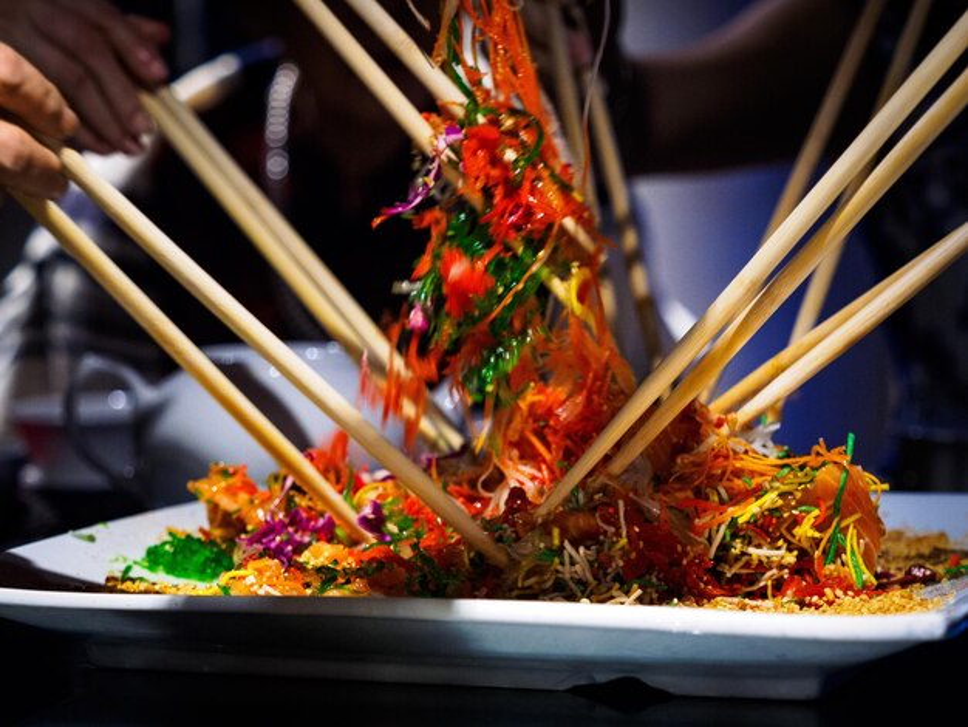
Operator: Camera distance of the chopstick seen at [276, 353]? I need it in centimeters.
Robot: The depth is 51.6 centimeters.
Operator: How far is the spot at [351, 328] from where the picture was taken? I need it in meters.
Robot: Approximately 0.646 meters.
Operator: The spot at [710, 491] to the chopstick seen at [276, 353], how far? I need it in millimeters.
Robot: 145 millimeters or so.
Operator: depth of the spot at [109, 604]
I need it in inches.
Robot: I'd say 18.9 inches.
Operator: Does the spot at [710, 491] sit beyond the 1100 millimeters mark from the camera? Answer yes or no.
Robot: No.
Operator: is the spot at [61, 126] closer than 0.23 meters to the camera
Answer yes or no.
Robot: No.
